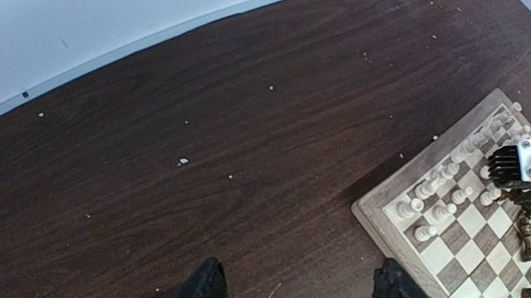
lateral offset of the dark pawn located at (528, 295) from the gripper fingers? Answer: right: 26.0cm
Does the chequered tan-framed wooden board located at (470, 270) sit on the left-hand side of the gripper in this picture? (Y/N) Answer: N
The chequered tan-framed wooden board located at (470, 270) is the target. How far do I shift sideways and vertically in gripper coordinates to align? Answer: right: 18.3cm / down: 19.9cm
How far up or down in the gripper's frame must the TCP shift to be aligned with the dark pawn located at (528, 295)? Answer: down: 22.6cm
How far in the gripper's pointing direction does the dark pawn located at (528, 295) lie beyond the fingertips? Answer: 9.9cm
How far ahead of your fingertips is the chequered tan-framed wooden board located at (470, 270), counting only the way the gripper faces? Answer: 13.4cm
